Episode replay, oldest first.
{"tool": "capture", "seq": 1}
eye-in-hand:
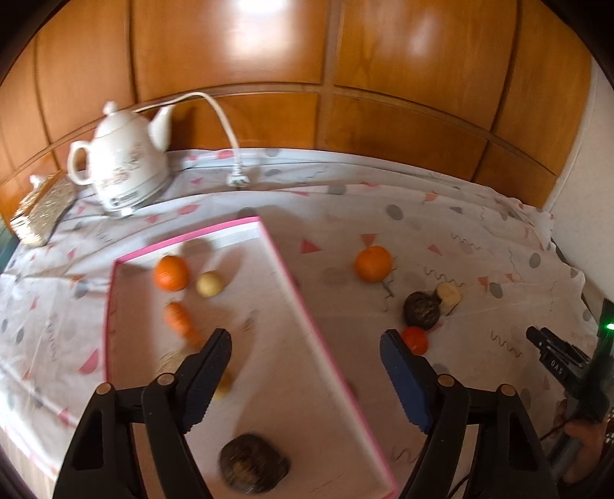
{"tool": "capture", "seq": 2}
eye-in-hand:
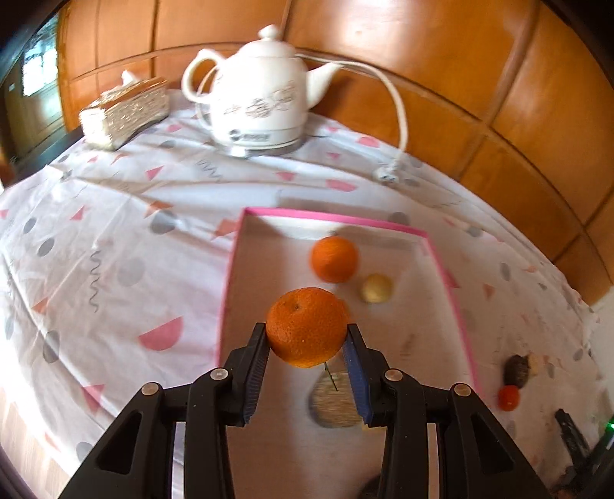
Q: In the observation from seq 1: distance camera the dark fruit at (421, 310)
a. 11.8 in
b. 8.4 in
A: b
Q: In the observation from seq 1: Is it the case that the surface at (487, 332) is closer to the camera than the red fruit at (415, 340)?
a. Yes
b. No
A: b
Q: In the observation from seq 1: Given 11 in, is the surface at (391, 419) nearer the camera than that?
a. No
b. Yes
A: b
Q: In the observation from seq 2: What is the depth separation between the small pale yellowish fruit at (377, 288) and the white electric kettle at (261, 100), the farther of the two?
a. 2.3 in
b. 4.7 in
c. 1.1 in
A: a
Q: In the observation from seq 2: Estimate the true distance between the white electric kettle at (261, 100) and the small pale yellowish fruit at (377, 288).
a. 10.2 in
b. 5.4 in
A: a
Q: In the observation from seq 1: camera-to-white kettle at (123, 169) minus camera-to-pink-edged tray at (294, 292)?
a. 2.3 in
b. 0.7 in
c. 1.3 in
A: a
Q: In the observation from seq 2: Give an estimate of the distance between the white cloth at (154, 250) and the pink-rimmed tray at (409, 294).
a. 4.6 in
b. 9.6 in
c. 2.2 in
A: b
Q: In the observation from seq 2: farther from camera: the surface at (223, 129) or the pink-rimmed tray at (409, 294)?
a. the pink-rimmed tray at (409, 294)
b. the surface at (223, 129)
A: b
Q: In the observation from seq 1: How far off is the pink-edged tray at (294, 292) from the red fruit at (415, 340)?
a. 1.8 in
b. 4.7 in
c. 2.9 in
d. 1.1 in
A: b
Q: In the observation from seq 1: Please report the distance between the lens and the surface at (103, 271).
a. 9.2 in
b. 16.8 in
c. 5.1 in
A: a
